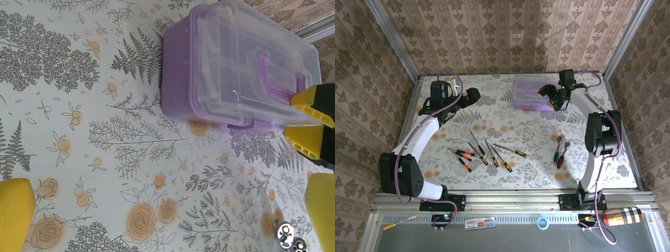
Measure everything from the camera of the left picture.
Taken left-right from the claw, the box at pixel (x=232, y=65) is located 83 millimeters to the right.
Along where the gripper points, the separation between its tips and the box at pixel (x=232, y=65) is 253 millimeters.
